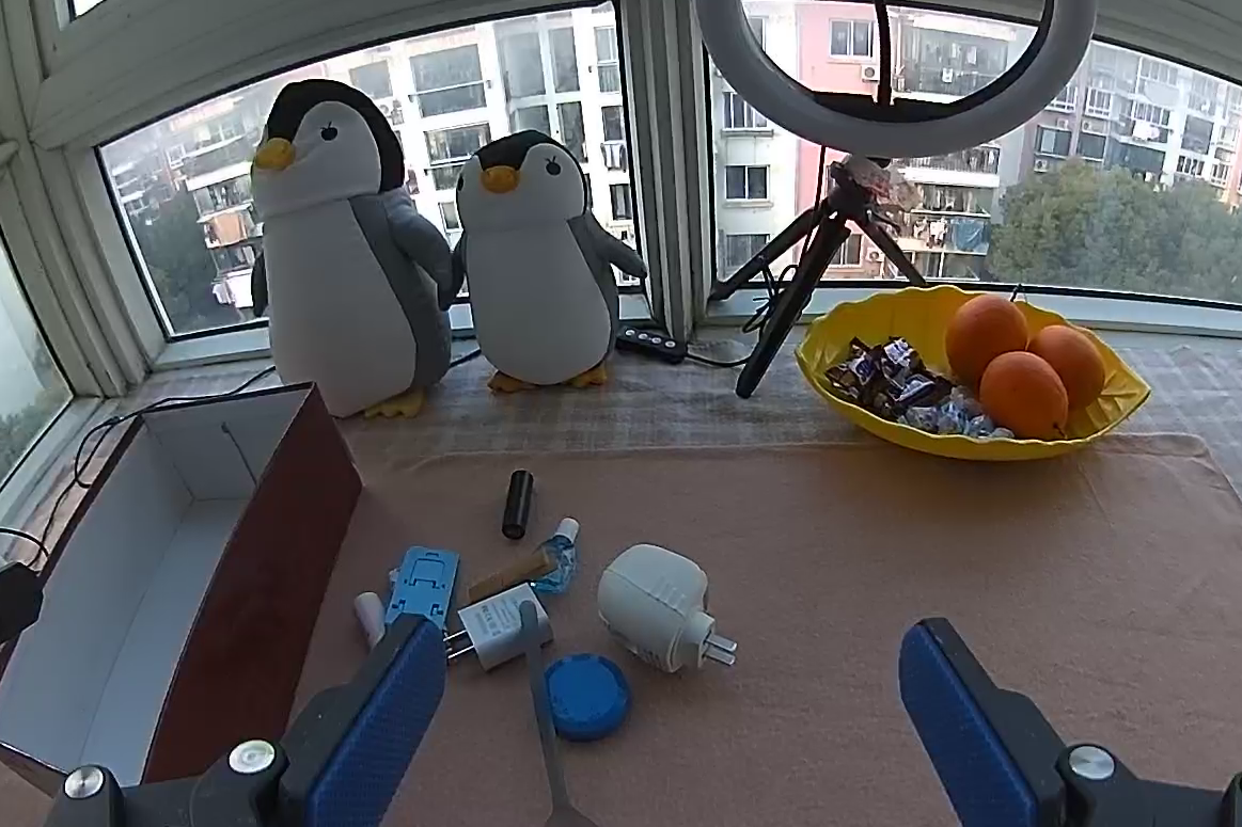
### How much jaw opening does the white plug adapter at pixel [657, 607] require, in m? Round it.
0.05

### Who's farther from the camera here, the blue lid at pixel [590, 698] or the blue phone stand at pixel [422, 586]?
blue phone stand

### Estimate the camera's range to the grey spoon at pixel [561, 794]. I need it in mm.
294

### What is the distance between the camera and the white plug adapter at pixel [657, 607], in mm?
329

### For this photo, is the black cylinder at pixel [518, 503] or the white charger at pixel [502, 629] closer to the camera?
white charger

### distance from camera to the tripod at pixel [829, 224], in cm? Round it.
48

